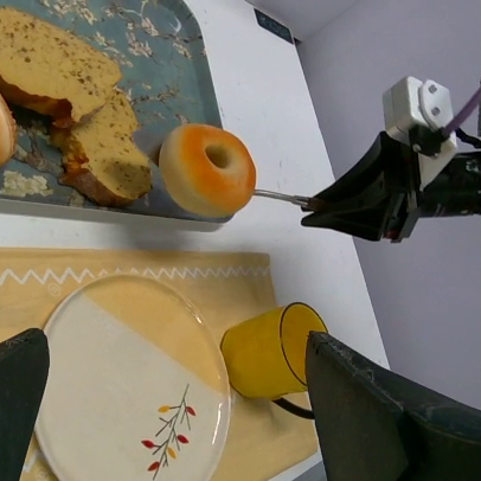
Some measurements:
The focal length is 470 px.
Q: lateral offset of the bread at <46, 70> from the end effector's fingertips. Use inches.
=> Approximately 4.5 in to the left.
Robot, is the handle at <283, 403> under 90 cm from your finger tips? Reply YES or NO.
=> YES
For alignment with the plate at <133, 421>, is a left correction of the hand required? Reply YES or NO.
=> YES
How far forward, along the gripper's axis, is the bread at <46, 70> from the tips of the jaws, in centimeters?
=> Approximately 29.2 cm.
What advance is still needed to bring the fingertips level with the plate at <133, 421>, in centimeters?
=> That'd be 8.0 cm.
